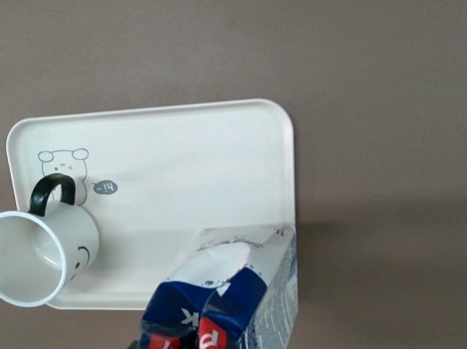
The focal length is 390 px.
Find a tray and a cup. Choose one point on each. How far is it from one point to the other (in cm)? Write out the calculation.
Tray: pixel (164, 173), depth ≈ 40.8 cm
Cup: pixel (29, 253), depth ≈ 42.9 cm
Gap across the image ≈ 17.7 cm
Depth gap = 42.9 - 40.8 = 2.1 cm
Straight-line distance = sqrt(gap across the image^2 + depth gap^2) = sqrt(17.7^2 + 2.1^2) = 17.8 cm
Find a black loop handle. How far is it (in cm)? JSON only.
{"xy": [43, 188], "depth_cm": 35.8}
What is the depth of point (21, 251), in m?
0.418
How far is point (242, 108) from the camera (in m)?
0.379
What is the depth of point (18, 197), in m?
0.431
